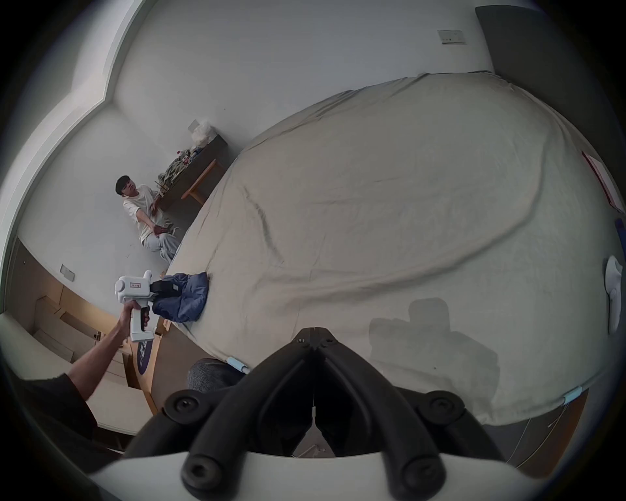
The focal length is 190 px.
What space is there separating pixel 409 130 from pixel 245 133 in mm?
1482

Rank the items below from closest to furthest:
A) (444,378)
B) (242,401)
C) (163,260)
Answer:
(242,401)
(444,378)
(163,260)

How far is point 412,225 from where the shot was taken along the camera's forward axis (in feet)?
0.908

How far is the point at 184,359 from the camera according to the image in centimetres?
117.2

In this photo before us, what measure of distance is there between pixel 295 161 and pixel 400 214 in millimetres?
478

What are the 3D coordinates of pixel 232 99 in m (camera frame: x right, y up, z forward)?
(-0.643, 1.213, 1.071)

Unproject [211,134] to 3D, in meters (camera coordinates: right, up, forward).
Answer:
(-0.936, 1.074, 1.323)

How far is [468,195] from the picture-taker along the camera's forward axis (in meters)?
0.242

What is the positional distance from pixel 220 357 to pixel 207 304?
18.1 cm

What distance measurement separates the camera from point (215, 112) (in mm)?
1174

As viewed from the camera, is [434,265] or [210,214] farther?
[210,214]

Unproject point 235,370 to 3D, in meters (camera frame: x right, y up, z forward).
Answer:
(-0.154, -0.237, 0.300)

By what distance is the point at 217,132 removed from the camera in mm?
1374

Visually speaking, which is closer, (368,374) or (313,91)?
(368,374)

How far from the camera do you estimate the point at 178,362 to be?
120.0cm

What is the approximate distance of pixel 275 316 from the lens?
0.322m

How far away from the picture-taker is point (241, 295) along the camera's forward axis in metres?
0.401

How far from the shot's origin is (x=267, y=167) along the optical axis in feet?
2.467

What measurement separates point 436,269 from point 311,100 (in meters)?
1.369

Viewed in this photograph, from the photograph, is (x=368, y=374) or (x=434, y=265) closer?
(x=368, y=374)

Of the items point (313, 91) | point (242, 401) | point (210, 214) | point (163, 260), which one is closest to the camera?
point (242, 401)

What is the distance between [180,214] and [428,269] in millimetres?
2222

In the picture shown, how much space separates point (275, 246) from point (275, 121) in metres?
1.322
